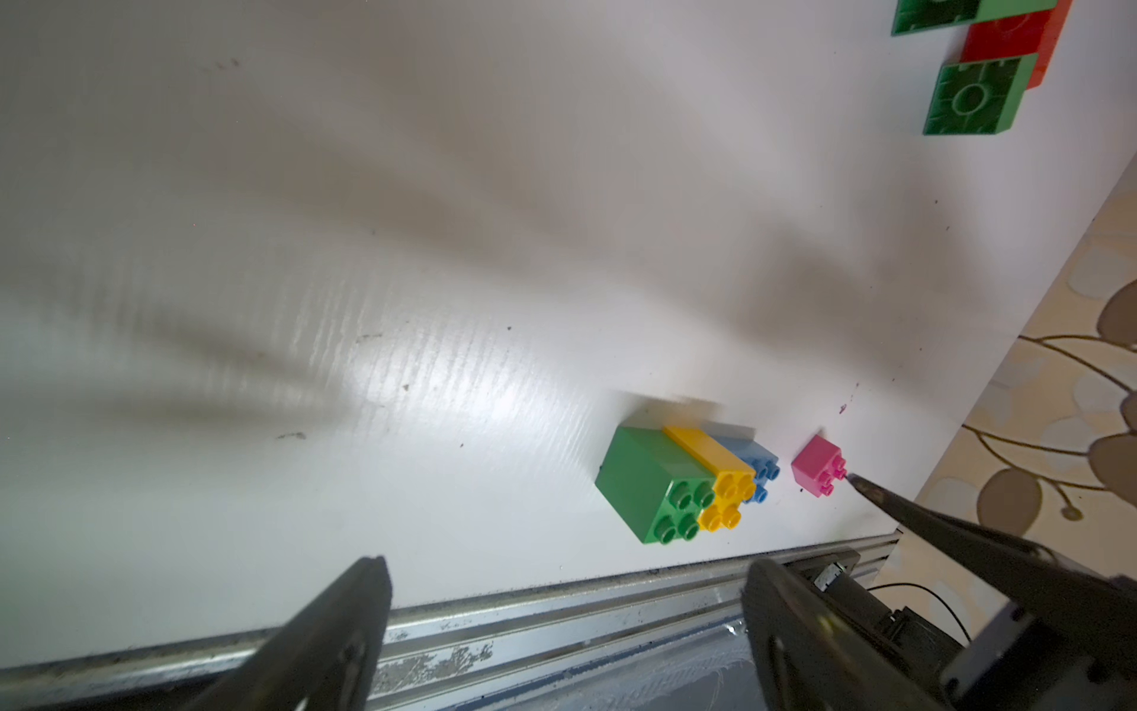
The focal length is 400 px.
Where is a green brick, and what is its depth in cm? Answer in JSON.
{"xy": [653, 482], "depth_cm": 16.6}
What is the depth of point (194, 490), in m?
0.108
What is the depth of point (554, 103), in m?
0.118
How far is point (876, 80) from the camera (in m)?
0.188
